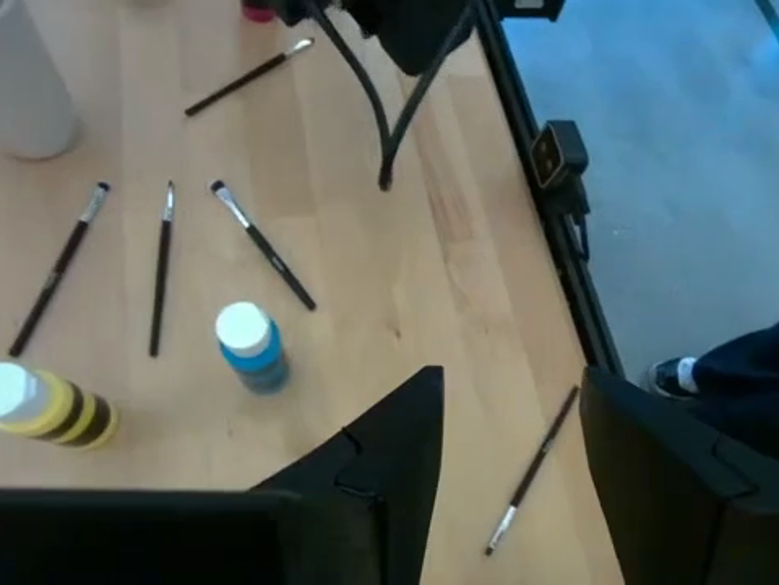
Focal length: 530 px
Q: How much do the fingers need to go left or right to get in line with the yellow striped bottle at x=38, y=407, in mm? Roughly is fine.
A: 223 mm left.
Q: How far are the pincers' tips from the cup at x=0, y=83, in mm? Roughly is fine.
A: 398 mm.
Q: Sideways adjustment for the blue bottle at x=247, y=327, in mm? Roughly is fine.
A: 127 mm left.
Q: how far till the fingertips are even with the blue bottle at x=247, y=327
Measure in mm. Roughly is fine.
A: 163 mm.
